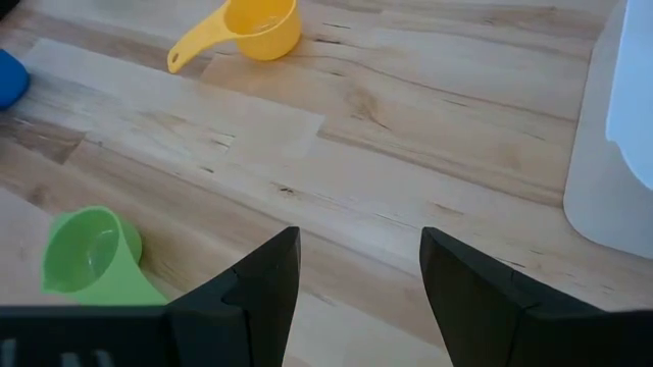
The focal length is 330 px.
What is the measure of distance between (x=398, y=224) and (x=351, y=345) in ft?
0.28

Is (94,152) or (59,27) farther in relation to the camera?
(59,27)

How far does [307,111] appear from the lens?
0.29 meters

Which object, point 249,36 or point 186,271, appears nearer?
point 186,271

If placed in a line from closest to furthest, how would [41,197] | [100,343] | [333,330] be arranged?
[100,343]
[333,330]
[41,197]

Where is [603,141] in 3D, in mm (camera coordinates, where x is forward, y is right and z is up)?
(171, 142, 24)

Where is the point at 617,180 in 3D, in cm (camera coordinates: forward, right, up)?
(15.4, 13.5, 0.3)

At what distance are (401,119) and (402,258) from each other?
11.3cm

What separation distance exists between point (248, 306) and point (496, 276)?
0.05m

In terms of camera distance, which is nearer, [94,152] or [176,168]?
[176,168]

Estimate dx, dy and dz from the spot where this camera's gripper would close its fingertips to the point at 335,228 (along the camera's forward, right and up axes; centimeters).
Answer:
(13.6, -0.8, -1.3)

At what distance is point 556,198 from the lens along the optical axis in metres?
0.22

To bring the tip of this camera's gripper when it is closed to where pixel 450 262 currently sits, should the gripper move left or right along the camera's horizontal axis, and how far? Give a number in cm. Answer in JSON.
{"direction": "right", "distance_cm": 1.9}

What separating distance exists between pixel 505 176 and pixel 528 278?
184 mm

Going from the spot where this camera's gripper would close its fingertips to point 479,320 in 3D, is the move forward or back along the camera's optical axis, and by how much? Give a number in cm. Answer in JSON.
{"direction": "back", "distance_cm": 3.8}

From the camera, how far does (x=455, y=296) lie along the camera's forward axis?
0.08 metres

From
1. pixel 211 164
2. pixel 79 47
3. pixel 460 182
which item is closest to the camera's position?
pixel 460 182

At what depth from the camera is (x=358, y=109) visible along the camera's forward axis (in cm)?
28.4

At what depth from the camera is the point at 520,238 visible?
21.5cm

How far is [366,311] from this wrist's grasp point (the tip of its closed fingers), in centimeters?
12.6

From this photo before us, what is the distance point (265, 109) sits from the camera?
0.30 meters

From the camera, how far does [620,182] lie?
152 mm

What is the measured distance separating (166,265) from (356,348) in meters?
0.16

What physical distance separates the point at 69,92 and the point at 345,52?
1.040 feet

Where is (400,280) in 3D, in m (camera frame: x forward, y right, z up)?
(0.221, 0.046, -0.063)

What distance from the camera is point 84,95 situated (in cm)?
36.5

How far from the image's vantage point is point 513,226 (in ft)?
0.72
